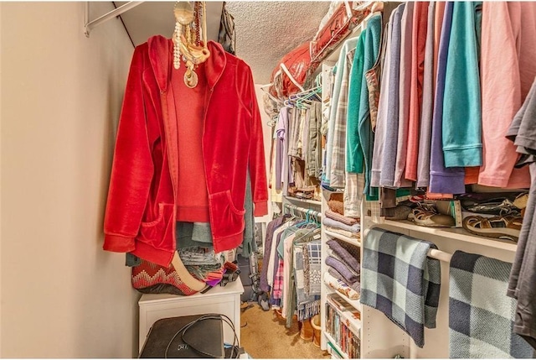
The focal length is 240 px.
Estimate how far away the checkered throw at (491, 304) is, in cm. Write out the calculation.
Edge pixels: (487, 256), (487, 358)
True size ≈ 29.8 cm
Size in the image = 358 - 256 = 102 px
Distance from the camera = focal length × true size / size in the image = 240 × 29.8 / 102 = 70.1 cm
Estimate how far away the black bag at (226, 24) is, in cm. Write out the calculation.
Edge pixels: (226, 2), (226, 50)
True size ≈ 20.9 cm
Size in the image = 50 - 2 = 48 px
Distance from the camera = focal length × true size / size in the image = 240 × 20.9 / 48 = 104.5 cm
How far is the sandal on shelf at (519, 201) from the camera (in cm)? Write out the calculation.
Edge pixels: (522, 192), (522, 209)
True size ≈ 4.8 cm
Size in the image = 209 - 192 = 17 px
Distance from the camera = focal length × true size / size in the image = 240 × 4.8 / 17 = 67.8 cm
